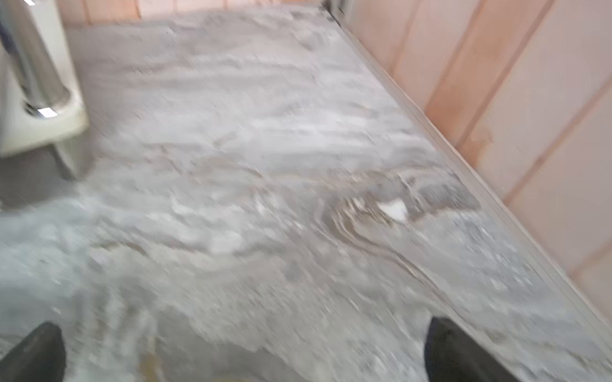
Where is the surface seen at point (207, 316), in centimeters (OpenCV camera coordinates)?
(-6.2, 7.0, 22.9)

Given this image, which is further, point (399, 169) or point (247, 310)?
point (399, 169)

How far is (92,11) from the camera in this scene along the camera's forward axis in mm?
406

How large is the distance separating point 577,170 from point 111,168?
1.193 feet

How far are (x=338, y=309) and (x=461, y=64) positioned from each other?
0.890 ft

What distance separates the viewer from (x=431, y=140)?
353mm

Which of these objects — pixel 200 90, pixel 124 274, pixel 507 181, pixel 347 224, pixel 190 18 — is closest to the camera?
pixel 124 274

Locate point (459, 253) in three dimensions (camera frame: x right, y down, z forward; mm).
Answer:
(103, 38, 289)

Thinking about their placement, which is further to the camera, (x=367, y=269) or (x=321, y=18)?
(x=321, y=18)

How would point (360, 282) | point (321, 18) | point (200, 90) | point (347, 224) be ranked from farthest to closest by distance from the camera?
point (321, 18)
point (200, 90)
point (347, 224)
point (360, 282)

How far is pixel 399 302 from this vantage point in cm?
25.9

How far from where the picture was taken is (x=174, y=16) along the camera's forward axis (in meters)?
0.417

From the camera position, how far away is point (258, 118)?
334mm

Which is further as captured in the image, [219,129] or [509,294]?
[219,129]

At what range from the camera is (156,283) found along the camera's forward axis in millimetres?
233

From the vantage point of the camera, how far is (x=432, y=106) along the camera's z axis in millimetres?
435

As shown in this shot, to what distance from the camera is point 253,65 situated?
379 millimetres

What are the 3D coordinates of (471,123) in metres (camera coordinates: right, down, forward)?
(0.160, -0.066, 0.397)

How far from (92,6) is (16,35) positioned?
0.947 ft

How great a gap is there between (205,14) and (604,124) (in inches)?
15.48

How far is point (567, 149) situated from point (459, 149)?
100mm

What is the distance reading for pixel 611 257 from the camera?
1.065ft

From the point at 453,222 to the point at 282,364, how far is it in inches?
6.32
